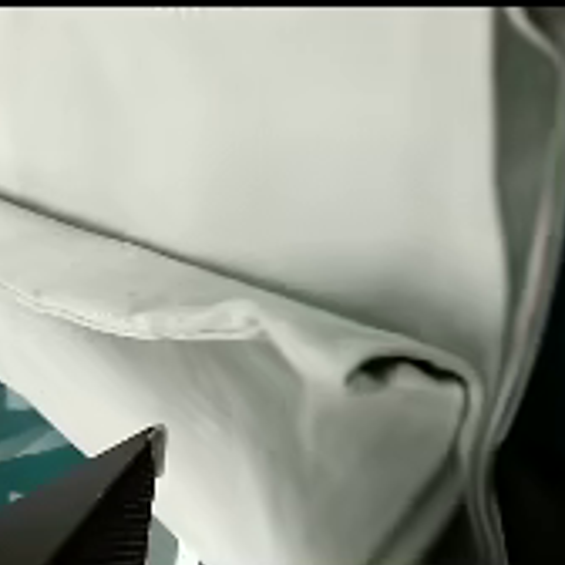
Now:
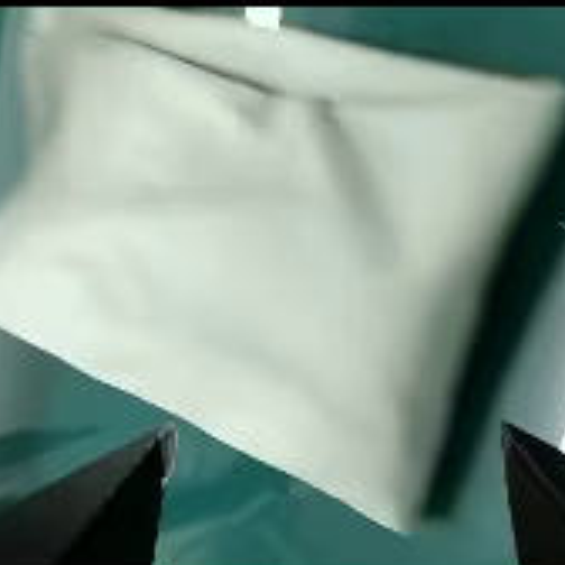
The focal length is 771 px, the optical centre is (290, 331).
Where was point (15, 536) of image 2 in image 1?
on the gripper
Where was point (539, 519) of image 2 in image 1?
on the gripper
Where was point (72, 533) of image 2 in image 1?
on the gripper
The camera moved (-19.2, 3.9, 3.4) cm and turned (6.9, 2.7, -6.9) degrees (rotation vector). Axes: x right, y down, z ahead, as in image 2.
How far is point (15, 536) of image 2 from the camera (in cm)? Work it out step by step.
In image 1: it moves with the camera, so can't triangulate
Estimated depth ≈ 11.1 cm
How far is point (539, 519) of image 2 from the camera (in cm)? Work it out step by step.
In image 1: it moves with the camera, so can't triangulate
Estimated depth ≈ 14.8 cm
